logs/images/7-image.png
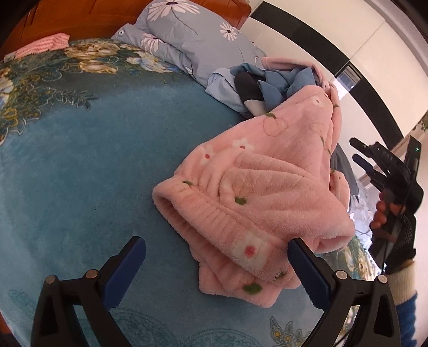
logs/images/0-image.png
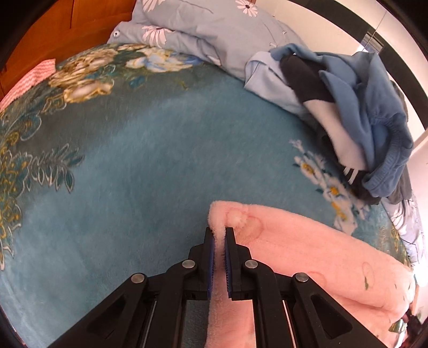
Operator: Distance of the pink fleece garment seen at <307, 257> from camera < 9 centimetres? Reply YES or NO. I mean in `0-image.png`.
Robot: NO
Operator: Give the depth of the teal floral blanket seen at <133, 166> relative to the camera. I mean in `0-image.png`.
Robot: Around 15.2 centimetres.
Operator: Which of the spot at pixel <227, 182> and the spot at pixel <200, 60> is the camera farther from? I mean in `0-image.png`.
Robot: The more distant is the spot at pixel <200, 60>.
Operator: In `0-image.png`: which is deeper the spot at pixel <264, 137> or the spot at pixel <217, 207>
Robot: Probably the spot at pixel <264, 137>.
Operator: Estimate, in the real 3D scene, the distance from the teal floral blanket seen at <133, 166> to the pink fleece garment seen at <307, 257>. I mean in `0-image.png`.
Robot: I get 20.1 centimetres.
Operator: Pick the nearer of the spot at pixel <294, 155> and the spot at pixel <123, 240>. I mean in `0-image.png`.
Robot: the spot at pixel <123, 240>
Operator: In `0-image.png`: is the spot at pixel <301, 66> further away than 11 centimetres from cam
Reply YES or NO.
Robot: YES
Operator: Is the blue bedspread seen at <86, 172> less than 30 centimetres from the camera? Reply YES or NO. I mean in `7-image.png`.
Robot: YES
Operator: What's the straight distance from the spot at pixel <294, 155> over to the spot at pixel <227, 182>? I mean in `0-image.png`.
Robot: Roughly 13.7 centimetres in a straight line.
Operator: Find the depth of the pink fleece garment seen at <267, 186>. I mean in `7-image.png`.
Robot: Its depth is about 13.5 centimetres.
